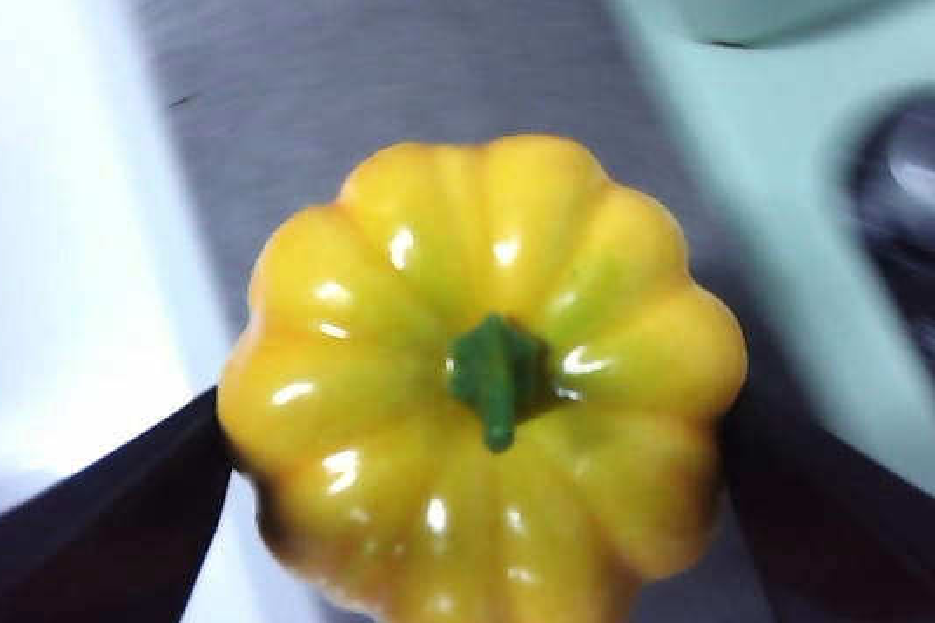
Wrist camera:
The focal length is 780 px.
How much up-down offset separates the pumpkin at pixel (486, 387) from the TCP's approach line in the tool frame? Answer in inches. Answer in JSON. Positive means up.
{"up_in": 0.7}
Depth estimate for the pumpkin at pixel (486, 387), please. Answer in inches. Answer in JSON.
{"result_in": 3.9}
